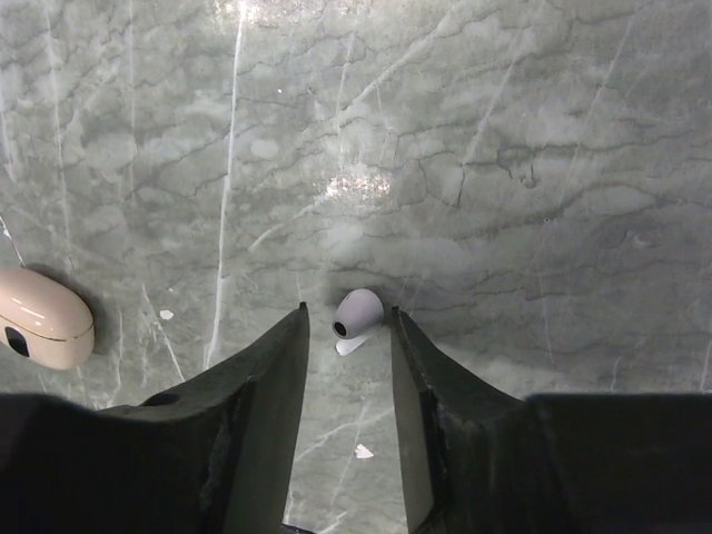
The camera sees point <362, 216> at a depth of 14 cm.
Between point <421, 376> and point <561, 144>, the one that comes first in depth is point <421, 376>.
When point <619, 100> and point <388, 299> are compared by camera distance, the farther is point <388, 299>.
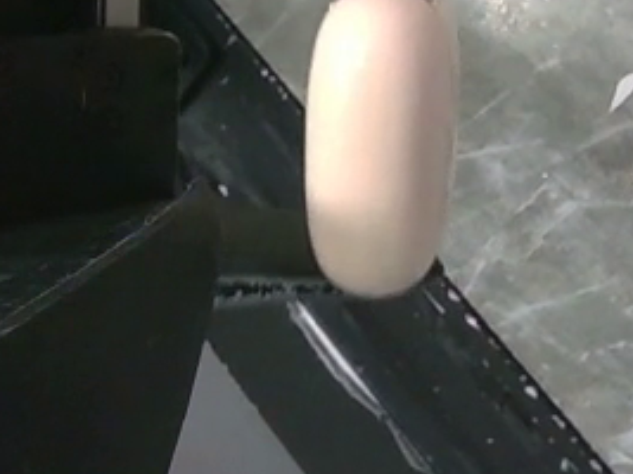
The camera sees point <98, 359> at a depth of 12 cm.
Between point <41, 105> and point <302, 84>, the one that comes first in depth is point <41, 105>.
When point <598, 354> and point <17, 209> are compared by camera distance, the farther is point <598, 354>.
